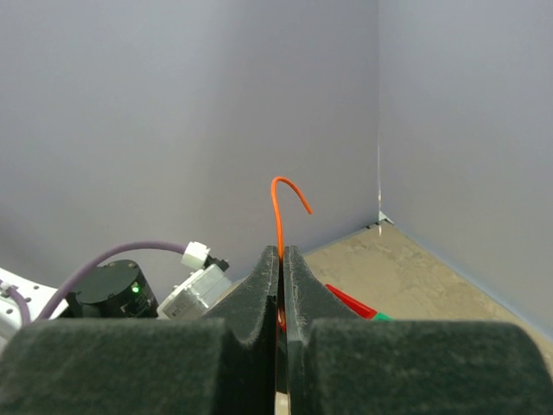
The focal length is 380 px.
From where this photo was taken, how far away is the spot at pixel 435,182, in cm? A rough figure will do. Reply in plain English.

The spot at pixel 435,182 sits 80cm from the camera.

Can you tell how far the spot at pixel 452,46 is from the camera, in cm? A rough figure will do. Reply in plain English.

From the viewpoint of this photo, the spot at pixel 452,46 is 65cm away.

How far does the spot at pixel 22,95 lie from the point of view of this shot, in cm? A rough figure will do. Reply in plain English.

From the viewpoint of this photo, the spot at pixel 22,95 is 61cm away.

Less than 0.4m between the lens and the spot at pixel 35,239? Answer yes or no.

no

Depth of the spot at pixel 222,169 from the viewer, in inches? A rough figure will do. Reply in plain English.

Along the camera's viewing axis, the spot at pixel 222,169 is 32in out.

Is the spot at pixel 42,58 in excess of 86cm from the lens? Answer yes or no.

no

